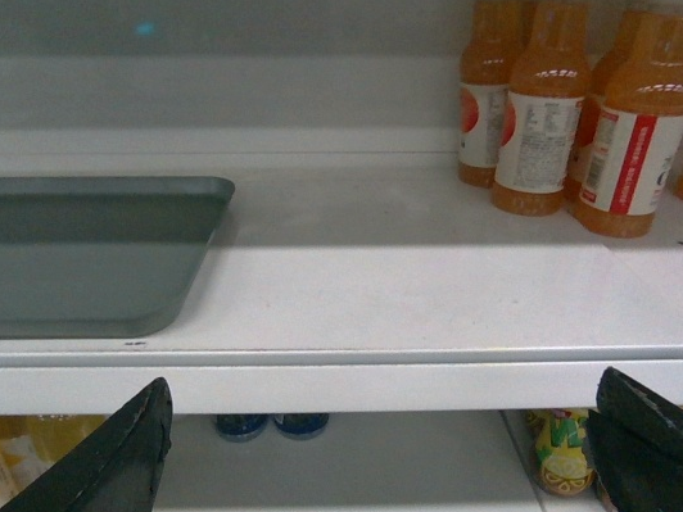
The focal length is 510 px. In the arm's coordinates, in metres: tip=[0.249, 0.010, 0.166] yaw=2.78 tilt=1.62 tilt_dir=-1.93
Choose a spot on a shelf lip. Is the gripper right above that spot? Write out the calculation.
Shelf lip: at (337, 386)
Going straight down, the gripper lands: below the picture
Offset right in the picture ≈ -0.012 m
Offset up in the picture ≈ 0.156 m
Picture right, in the arm's axes = (cos(yaw), sin(yaw)) = (cos(2.78), sin(2.78)) = (-0.935, 0.354)
Picture up, in the arm's axes = (-sin(yaw), cos(yaw)) = (-0.354, -0.935)
Move = offset right · picture right + offset up · picture up = -0.012 · (-0.935, 0.354) + 0.156 · (-0.354, -0.935) = (-0.044, -0.150) m
Goal = tip + move = (0.249, 0.010) + (-0.044, -0.150) = (0.205, -0.140) m
Length of the move = √((-0.044)² + (-0.150)²) = 0.156 m
Lined up (within 0.02 m)? 0.156 ≥ 0.02, so no
